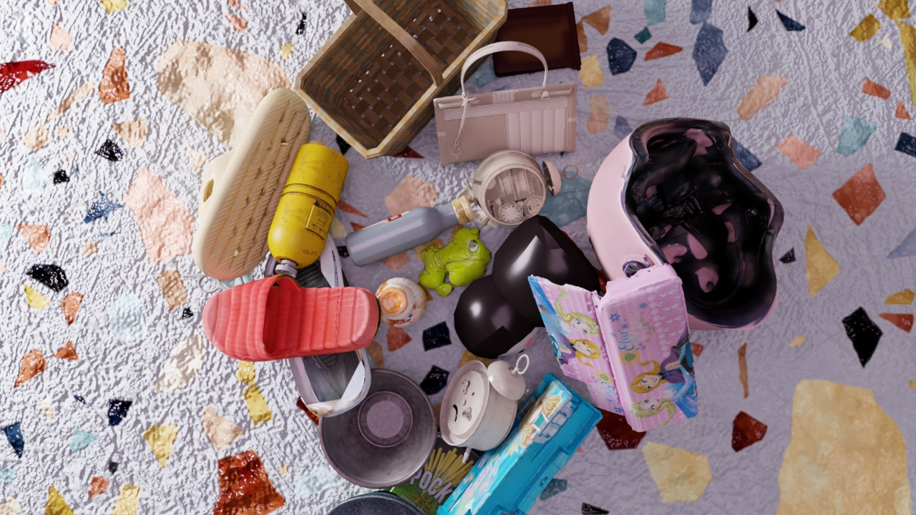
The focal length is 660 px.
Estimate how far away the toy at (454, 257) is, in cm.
85.3
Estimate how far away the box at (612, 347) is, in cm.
71.2
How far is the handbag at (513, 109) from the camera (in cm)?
77.6
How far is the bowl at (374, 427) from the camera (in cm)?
83.0
